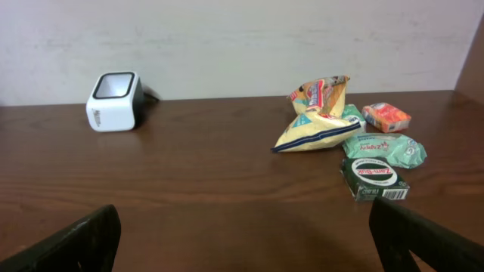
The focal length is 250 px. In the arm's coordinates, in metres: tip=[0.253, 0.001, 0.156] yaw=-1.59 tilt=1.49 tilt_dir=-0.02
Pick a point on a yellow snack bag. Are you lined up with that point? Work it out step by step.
Yellow snack bag: pixel (318, 129)
Where the gripper would land if it went straight down: below the image
Error right in the image: about 0.114 m
Error up in the image: about 0.262 m
Image right, in the arm's axes = (cos(yaw), sin(yaw)) = (cos(-1.59), sin(-1.59)) = (-0.019, -1.000)
Image up, in the arm's axes = (-sin(yaw), cos(yaw)) = (1.000, -0.019)
Move = error right * image right + error up * image up = 0.114 * (-0.019, -1.000) + 0.262 * (1.000, -0.019) = (0.260, -0.119) m
New position = tip + move = (0.253, 0.001) + (0.260, -0.119) = (0.513, -0.118) m
Length of the move = sqrt(0.260^2 + (-0.119)^2) = 0.286 m
Lined up (within 0.02 m)? 0.286 >= 0.02, so no
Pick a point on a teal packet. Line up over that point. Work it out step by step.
Teal packet: pixel (392, 146)
Where the gripper would land if it went straight down: below the image
Error right in the image: about 0.225 m
Error up in the image: about 0.250 m
Image right, in the arm's axes = (cos(yaw), sin(yaw)) = (cos(-1.59), sin(-1.59)) = (-0.019, -1.000)
Image up, in the arm's axes = (-sin(yaw), cos(yaw)) = (1.000, -0.019)
Move = error right * image right + error up * image up = 0.225 * (-0.019, -1.000) + 0.250 * (1.000, -0.019) = (0.246, -0.230) m
New position = tip + move = (0.253, 0.001) + (0.246, -0.230) = (0.499, -0.229) m
Length of the move = sqrt(0.246^2 + (-0.230)^2) = 0.337 m
Lined up already (within 0.02 m)? 0.337 >= 0.02, so no
